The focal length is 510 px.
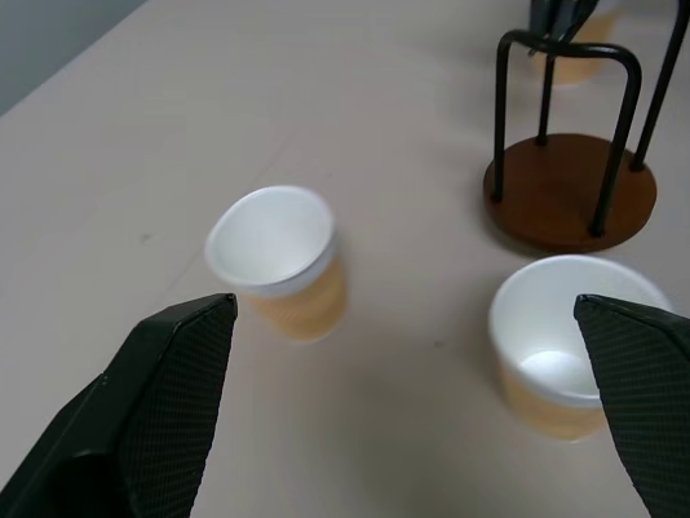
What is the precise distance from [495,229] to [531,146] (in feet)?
0.211

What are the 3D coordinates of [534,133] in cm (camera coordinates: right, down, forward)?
(15.0, -9.9, 40.3)

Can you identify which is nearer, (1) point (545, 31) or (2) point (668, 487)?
(2) point (668, 487)

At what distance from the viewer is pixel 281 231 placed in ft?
1.024

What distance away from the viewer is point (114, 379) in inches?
2.61

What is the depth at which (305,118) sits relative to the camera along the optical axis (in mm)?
487

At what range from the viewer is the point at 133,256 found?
426 mm

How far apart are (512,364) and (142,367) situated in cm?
18.2

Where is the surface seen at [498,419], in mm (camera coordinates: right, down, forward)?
(85, 89, 279)

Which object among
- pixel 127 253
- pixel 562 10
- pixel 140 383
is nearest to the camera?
pixel 140 383

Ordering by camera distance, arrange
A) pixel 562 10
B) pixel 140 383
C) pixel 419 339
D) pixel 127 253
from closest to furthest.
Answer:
pixel 140 383 → pixel 562 10 → pixel 419 339 → pixel 127 253

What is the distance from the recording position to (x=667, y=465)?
73mm

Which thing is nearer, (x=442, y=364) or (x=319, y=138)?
(x=442, y=364)

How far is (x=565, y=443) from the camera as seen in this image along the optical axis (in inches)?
10.16

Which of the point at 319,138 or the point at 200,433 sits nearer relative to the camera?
the point at 200,433

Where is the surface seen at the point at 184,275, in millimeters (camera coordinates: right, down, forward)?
(-125, 13, 399)

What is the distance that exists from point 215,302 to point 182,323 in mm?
15

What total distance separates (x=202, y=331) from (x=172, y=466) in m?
0.022

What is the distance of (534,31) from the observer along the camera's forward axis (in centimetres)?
28.4

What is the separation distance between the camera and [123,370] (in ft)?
0.222

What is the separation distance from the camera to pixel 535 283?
24.7 centimetres

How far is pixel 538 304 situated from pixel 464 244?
4.29 inches

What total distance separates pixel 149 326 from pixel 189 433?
0.68 inches
